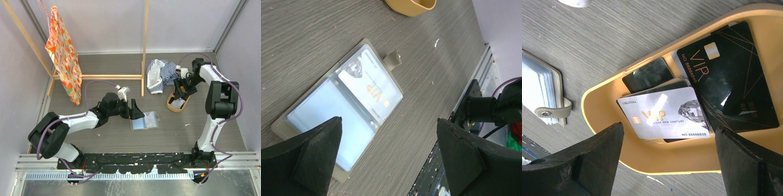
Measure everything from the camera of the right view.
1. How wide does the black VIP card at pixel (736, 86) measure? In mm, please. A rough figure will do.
51 millimeters.
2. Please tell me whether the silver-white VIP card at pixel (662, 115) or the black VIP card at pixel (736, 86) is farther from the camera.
The silver-white VIP card.
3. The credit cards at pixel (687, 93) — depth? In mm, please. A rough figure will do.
151 millimeters.
